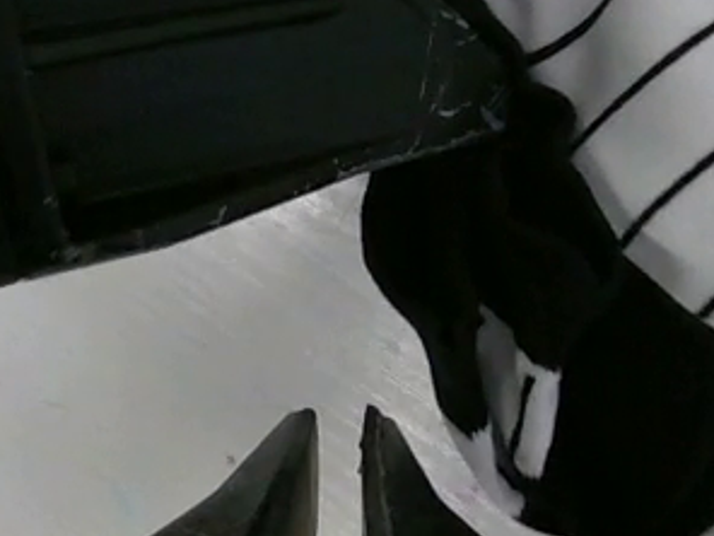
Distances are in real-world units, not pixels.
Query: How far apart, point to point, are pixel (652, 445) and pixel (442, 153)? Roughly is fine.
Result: 6 centimetres
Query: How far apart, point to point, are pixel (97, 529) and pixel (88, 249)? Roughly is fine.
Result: 15 centimetres
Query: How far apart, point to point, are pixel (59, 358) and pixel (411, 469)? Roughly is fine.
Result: 14 centimetres
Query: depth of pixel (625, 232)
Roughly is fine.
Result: 16 centimetres
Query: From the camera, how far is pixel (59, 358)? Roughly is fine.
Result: 23 centimetres
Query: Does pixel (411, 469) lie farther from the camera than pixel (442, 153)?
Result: No
